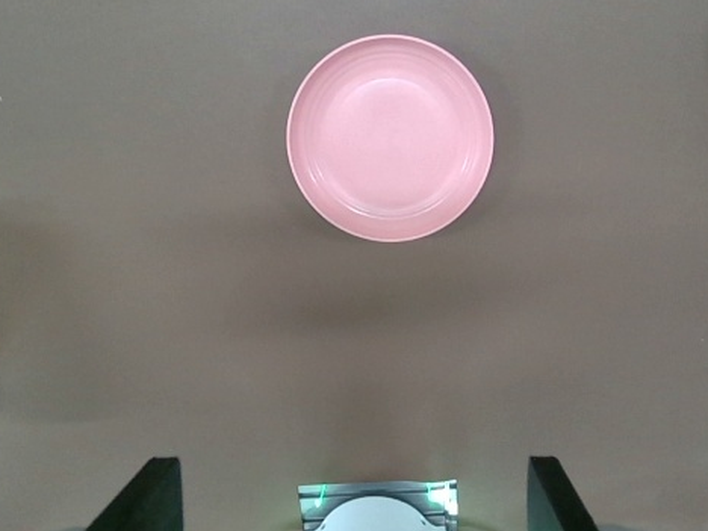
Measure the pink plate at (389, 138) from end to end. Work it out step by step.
Real size ≈ 20.0 cm
Opposite edges: (286, 138), (493, 138)
Size in the image = 493 - 286 = 207 px
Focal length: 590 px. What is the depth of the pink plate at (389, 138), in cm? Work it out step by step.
Distance from the camera = focal length × real size / size in the image = 590 × 20.0 / 207 = 57.0 cm
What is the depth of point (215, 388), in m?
0.669
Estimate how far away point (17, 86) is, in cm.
56.4
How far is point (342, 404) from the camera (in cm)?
67.7
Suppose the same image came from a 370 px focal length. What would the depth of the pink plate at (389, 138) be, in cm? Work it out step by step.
Distance from the camera = focal length × real size / size in the image = 370 × 20.0 / 207 = 35.7 cm
